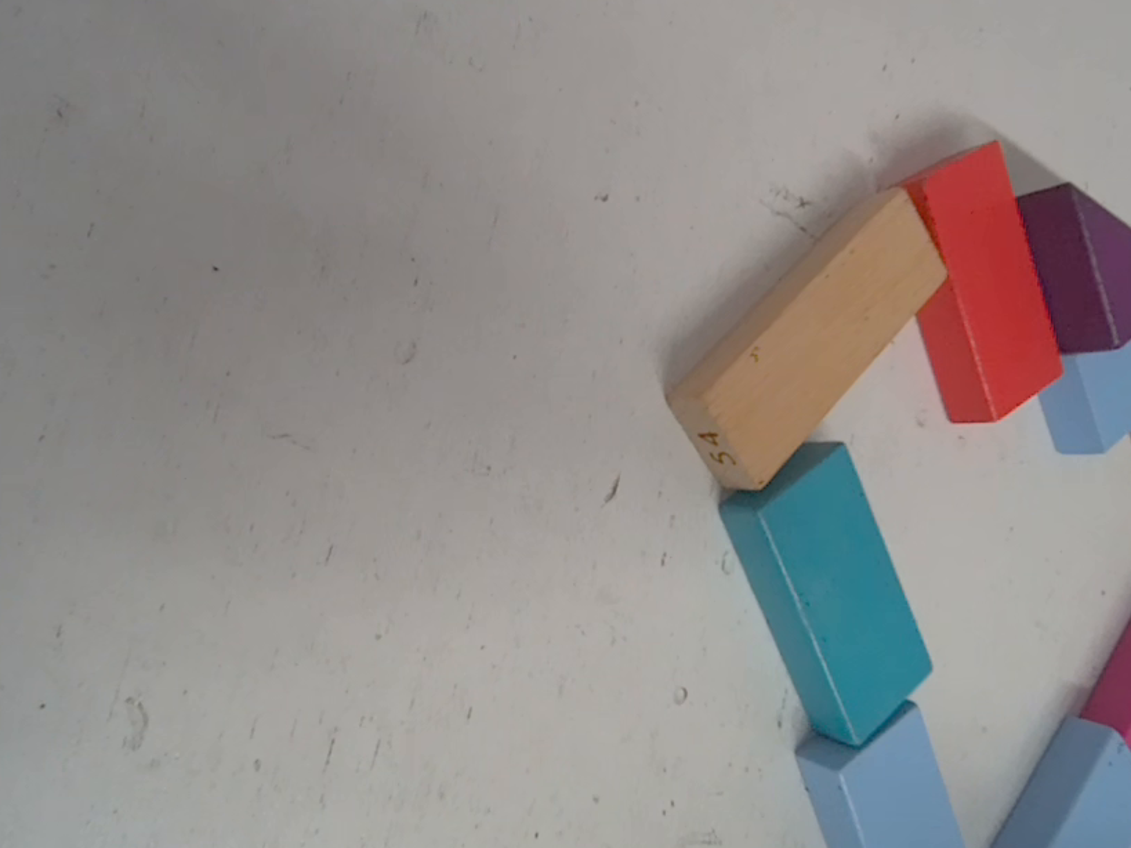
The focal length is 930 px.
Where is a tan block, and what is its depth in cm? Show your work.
Pixel: (779, 372)
Edges: (767, 292), (855, 379)
Span in pixels = sqrt((855 - 767)^2 + (379 - 292)^2) = 124 px
Real span: about 2.8 cm
Distance = focal length * real span / span in pixels = 930 * 2.8 / 124 = 21.0 cm
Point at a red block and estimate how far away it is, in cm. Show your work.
Pixel: (990, 343)
Edges: (940, 165), (1010, 411)
Span in pixels = sqrt((1010 - 940)^2 + (411 - 165)^2) = 256 px
Real span: about 6.2 cm
Distance = focal length * real span / span in pixels = 930 * 6.2 / 256 = 22.5 cm
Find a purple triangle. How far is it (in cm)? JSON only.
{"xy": [1110, 279], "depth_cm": 23.5}
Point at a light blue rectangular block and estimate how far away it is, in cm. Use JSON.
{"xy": [1073, 826], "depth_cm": 25.1}
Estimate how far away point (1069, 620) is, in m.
0.273
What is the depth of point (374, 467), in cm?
18.0
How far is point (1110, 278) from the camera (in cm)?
23.5
